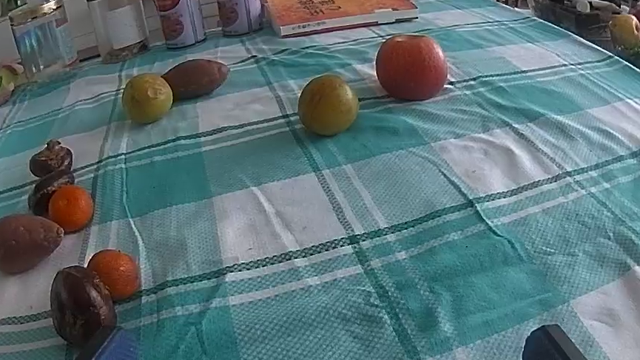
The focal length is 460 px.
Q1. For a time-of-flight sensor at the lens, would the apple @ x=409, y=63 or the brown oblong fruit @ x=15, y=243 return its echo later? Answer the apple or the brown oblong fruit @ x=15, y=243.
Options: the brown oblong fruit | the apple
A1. the apple

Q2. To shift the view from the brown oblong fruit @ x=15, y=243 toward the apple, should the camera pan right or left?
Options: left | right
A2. right

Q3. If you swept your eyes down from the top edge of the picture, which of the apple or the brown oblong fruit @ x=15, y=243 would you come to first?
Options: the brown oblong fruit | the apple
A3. the apple

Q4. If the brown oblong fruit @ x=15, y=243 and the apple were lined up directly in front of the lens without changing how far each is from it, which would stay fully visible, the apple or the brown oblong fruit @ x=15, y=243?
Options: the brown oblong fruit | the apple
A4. the brown oblong fruit

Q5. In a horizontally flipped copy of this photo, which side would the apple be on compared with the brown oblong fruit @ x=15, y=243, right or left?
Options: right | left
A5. left

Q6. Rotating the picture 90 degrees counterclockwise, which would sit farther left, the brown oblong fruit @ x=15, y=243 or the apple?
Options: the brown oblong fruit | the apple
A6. the apple

